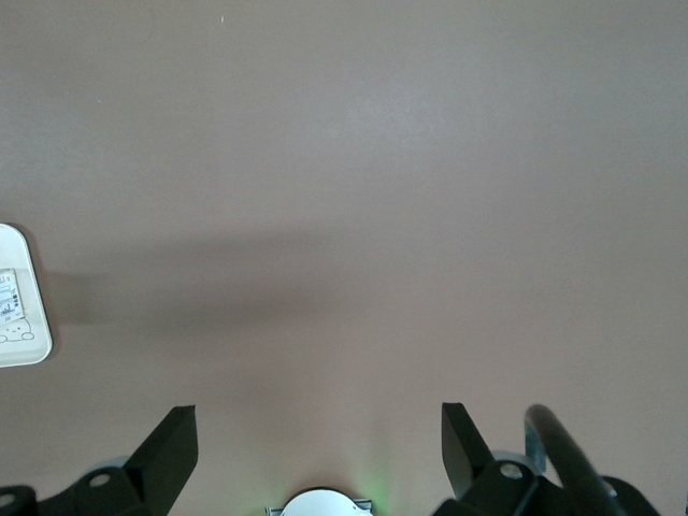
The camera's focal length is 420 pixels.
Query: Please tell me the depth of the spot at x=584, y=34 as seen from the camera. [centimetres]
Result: It's 58.1 centimetres away.
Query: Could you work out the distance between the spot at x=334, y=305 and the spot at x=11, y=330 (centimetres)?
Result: Looks like 49.3 centimetres.
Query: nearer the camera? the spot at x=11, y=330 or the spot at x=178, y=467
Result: Looks like the spot at x=178, y=467.
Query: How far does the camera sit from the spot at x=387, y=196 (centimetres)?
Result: 61.9 centimetres, roughly.
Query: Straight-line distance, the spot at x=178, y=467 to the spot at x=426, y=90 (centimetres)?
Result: 57.4 centimetres
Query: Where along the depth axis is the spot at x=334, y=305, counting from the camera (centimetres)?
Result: Depth: 65.3 centimetres.
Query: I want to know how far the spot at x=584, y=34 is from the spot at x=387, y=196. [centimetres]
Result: Roughly 35.6 centimetres.
